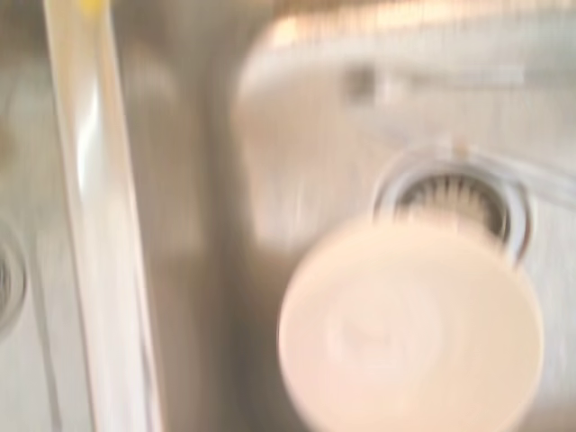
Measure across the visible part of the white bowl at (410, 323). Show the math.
Actual size: about 16.6 cm
Opposite edges: (279, 324), (541, 324)
Apparent size = 541 - 279 = 262 px
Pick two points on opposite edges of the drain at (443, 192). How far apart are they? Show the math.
Actual size: about 11.8 cm
Opposite edges: (392, 175), (528, 221)
Apparent size = sqrt((528 - 392)^2 + (221 - 175)^2) = 144 px
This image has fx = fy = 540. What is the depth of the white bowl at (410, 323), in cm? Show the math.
Distance = focal length * actual size / apparent size = 540 * 16.6 / 262 = 34.2 cm
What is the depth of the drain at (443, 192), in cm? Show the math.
Distance = focal length * actual size / apparent size = 540 * 11.8 / 144 = 44.2 cm
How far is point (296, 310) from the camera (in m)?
0.341
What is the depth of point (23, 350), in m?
0.453
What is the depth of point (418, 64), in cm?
45.2
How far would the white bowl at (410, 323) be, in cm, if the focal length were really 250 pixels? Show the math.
Distance = focal length * actual size / apparent size = 250 * 16.6 / 262 = 15.8 cm
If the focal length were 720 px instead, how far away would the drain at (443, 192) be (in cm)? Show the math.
Distance = focal length * actual size / apparent size = 720 * 11.8 / 144 = 59.0 cm
